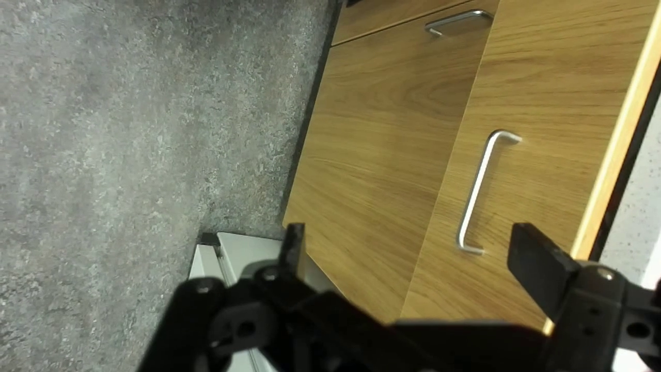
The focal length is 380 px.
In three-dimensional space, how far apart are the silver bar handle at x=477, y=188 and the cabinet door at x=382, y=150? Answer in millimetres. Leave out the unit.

276

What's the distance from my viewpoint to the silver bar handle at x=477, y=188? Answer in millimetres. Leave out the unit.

319

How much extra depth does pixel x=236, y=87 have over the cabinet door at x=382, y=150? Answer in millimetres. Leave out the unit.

388

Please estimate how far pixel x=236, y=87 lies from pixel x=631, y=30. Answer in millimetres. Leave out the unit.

857

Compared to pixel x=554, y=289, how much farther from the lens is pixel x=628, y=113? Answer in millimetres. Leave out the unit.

125

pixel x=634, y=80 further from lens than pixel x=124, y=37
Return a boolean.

False

